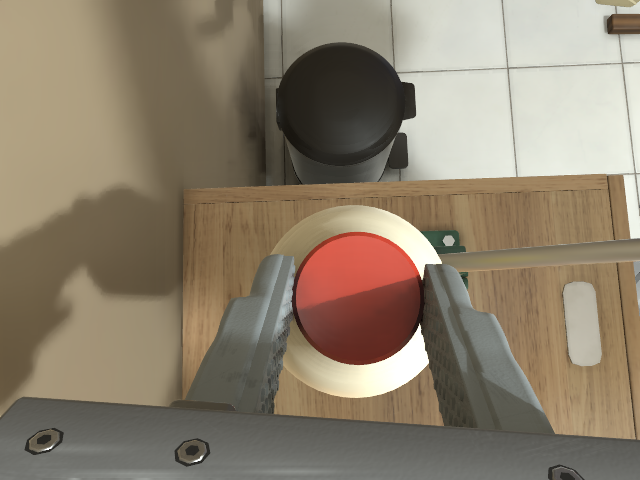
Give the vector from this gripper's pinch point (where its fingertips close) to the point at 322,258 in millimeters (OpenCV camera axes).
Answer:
(-11, -9, -9)

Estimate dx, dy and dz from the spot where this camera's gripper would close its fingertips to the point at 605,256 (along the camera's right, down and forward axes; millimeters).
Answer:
(163, -5, 140)

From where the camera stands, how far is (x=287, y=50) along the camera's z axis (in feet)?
4.443

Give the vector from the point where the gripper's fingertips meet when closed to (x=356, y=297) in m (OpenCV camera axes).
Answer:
(-0.001, 0.002, -0.011)

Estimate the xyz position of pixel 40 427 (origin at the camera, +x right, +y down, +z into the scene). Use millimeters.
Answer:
(-40, 27, 71)

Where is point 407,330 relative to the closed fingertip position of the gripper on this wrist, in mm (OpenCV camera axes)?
(14, 12, -13)

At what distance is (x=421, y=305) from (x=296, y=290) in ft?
0.126

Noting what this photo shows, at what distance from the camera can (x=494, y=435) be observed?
73 mm

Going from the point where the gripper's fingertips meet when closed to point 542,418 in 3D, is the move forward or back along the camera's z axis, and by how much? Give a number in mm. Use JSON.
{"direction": "back", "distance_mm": 68}

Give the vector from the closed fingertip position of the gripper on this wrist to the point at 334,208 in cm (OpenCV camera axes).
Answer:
(-0.6, -2.8, 4.2)

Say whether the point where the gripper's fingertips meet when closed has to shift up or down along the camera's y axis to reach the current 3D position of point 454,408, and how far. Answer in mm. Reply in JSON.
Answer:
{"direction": "down", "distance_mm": 22}

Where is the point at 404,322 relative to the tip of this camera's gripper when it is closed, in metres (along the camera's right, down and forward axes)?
(0.013, 0.010, -0.013)

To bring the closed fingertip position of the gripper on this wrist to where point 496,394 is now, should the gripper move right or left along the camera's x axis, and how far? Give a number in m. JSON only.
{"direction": "right", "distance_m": 0.023}

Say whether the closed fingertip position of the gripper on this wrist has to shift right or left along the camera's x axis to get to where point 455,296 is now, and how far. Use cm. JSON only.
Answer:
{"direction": "right", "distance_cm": 2.5}

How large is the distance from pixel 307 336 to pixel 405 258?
38 mm

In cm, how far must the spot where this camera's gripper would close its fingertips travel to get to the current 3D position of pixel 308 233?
3.3

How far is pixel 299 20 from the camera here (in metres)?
1.365

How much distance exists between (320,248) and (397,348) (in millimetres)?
38

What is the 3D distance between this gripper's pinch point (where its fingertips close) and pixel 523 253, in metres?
0.206

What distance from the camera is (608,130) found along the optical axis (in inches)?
51.06
